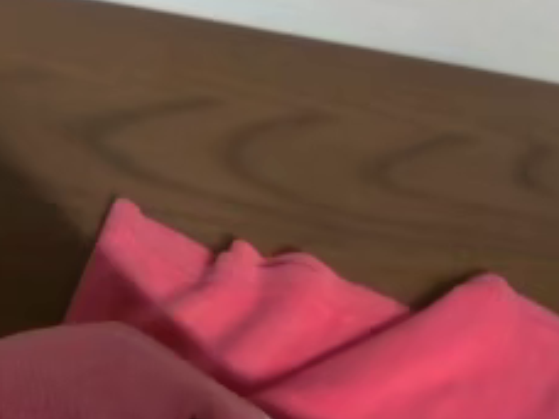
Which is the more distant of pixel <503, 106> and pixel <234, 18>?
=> Pixel <503, 106>.
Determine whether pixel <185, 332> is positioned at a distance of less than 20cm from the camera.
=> Nope.
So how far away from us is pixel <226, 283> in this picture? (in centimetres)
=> About 44.9cm.
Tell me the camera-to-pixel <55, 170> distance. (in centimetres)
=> About 42.6cm.
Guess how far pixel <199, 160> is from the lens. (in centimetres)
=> About 47.9cm.
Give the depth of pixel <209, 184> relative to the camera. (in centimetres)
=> About 47.4cm.
